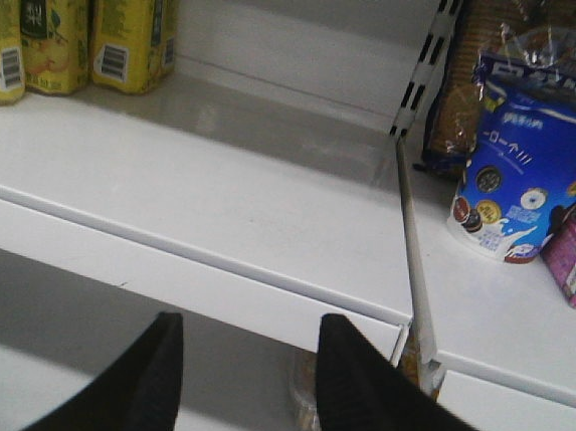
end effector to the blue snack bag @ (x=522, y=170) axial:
20.4 cm
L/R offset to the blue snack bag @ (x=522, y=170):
right by 17.2 cm
